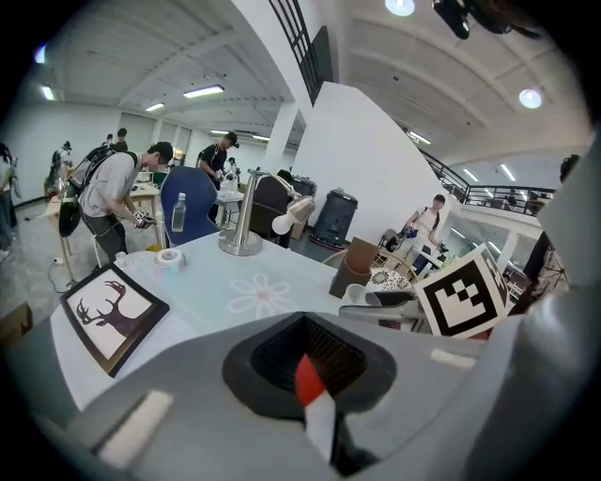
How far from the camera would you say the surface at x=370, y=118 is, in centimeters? The camera is 227.3 centimeters from the surface at x=370, y=118.
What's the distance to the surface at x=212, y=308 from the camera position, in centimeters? Roughly 22.2 centimeters.
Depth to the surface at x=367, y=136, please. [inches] Roughly 94.8 inches.
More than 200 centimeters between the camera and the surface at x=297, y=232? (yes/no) Yes.
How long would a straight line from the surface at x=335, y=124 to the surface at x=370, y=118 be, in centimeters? I'd say 76.8 centimeters.
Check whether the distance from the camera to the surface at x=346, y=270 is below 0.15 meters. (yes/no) No.
